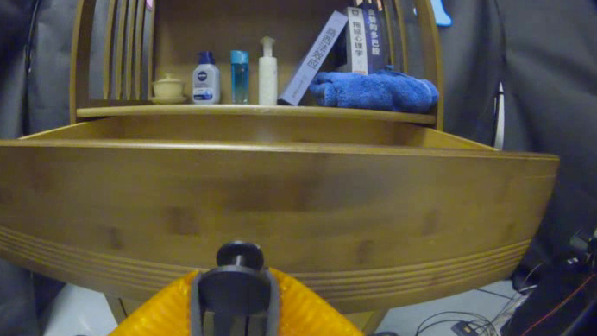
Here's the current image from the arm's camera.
<question>In this image, which is closer: the blue bottle at 239,77 or the countertop at 263,112?</question>
<answer>countertop</answer>
<question>What is the distance between the small teacup at 169,88 and the blue cap at 207,58, measured point to point, in cm?</question>
<answer>11.3</answer>
<question>Work out how much farther the small teacup at 169,88 lies from the camera than the folded blue towel at 375,90 does. Report lengths in cm.</question>
<answer>18.0</answer>
<question>Along the optical axis, what's the offset from point 393,124 to point 357,69, in cm?</question>
<answer>12.2</answer>
